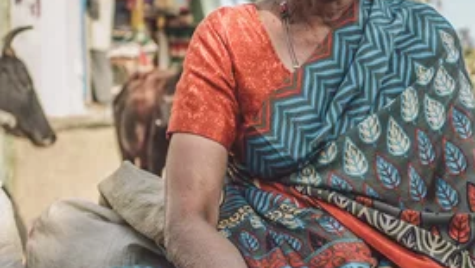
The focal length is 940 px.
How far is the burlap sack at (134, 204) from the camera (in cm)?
286.8
